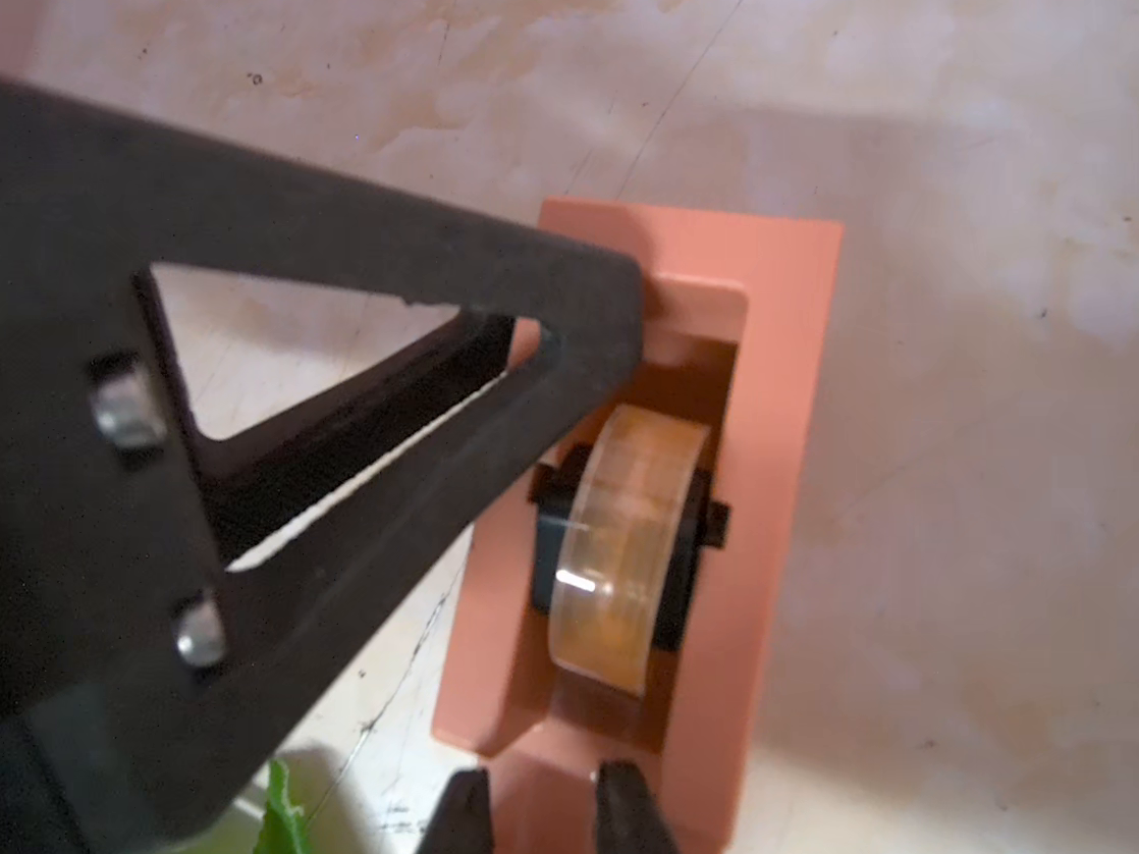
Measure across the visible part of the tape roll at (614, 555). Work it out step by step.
True size ≈ 1.6 cm
Edge pixels: (565, 533), (669, 559)
Size in pixels = √((669 − 565)² + (559 − 533)²) = 107 px
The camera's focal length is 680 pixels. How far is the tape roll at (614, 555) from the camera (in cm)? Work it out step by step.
Distance = focal length × true size ÷ size in pixels = 680 × 1.6 ÷ 107 = 10.2 cm
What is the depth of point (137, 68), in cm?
22.3
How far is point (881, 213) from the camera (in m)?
0.150
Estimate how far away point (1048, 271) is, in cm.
13.9
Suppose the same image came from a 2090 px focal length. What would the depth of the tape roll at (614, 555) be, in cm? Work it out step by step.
Distance = focal length × true size ÷ size in pixels = 2090 × 1.6 ÷ 107 = 31.3 cm
